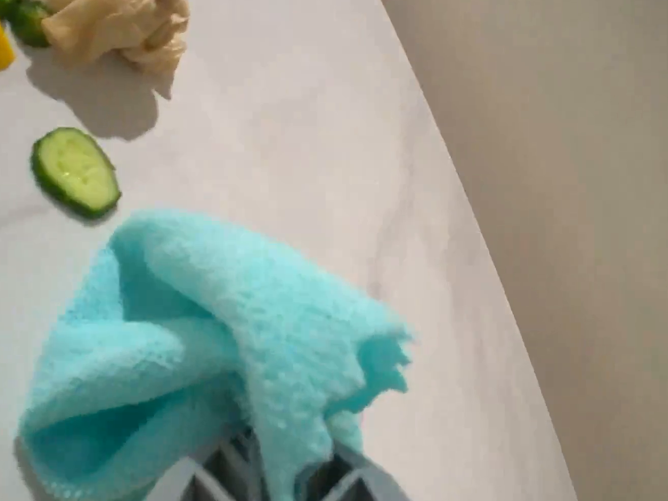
Q1. Which object lies further away from the lens, the turquoise cloth or the cucumber slice?
A: the cucumber slice
B: the turquoise cloth
A1. A

Q2. I'm wondering whether the cucumber slice is less wide than 0.013m.
A: No
B: Yes
A2. A

Q3. What's the z-distance of the beige paper wad from the camera?
A: 0.08m
B: 0.02m
C: 0.04m
D: 0.16m
A3. D

